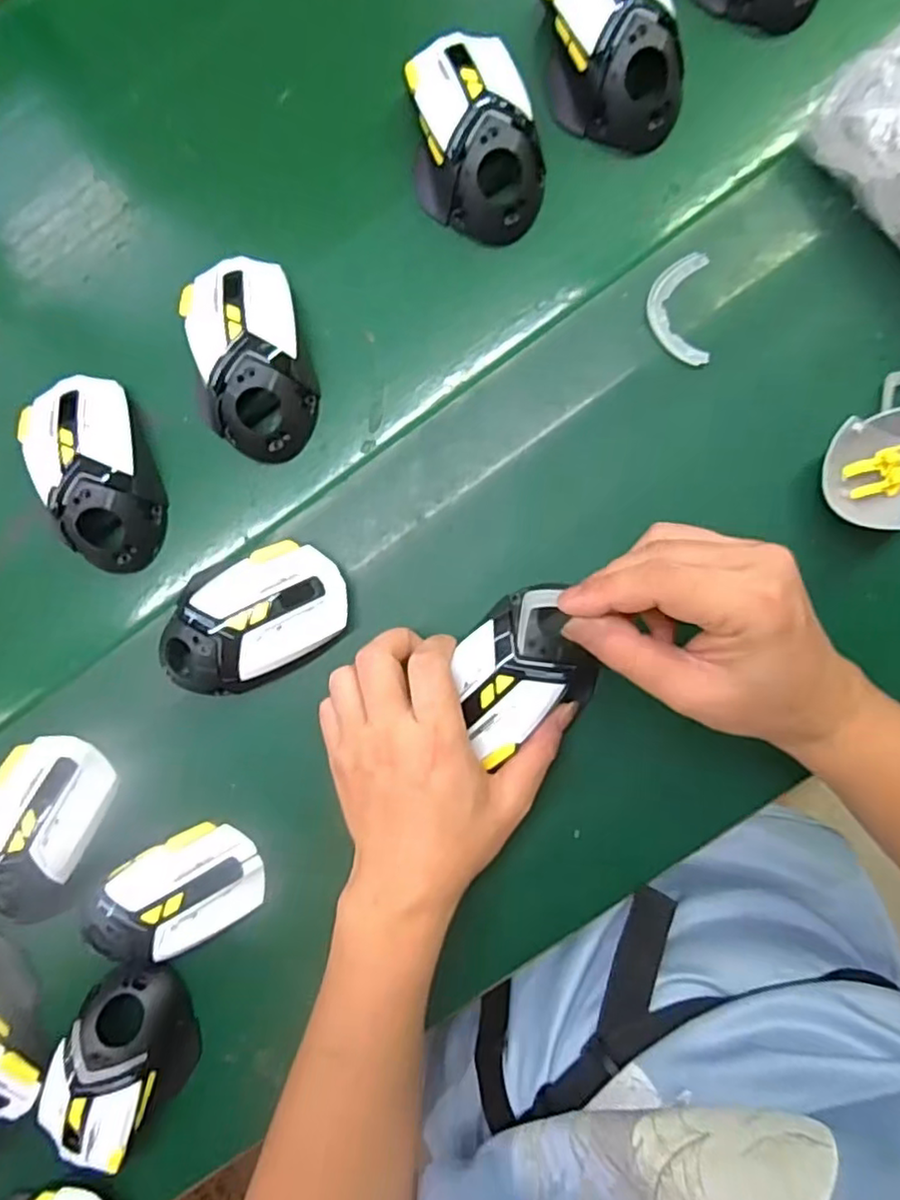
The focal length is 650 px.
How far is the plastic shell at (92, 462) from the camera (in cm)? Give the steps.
Edges: (57, 381), (137, 572)
True size ≈ 12.6 cm
Apparent size = √((137 - 57)² + (572 - 381)²) = 207 px
Distance from the camera = focal length × true size / apparent size = 650 × 12.6 / 207 = 39.6 cm
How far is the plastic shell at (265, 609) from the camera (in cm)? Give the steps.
Edges: (165, 670), (340, 570)
True size ≈ 11.9 cm
Apparent size = √((340 - 165)² + (670 - 570)²) = 202 px
Distance from the camera = focal length × true size / apparent size = 650 × 11.9 / 202 = 38.3 cm
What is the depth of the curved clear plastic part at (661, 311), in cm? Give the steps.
Edges: (689, 253), (690, 368)
True size ≈ 6.7 cm
Apparent size = √((690 - 689)² + (368 - 253)²) = 115 px
Distance from the camera = focal length × true size / apparent size = 650 × 6.7 / 115 = 37.9 cm
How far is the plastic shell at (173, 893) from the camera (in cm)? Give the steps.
Edges: (87, 942), (259, 854)
True size ≈ 11.4 cm
Apparent size = √((259 - 87)² + (942 - 854)²) = 193 px
Distance from the camera = focal length × true size / apparent size = 650 × 11.4 / 193 = 38.4 cm
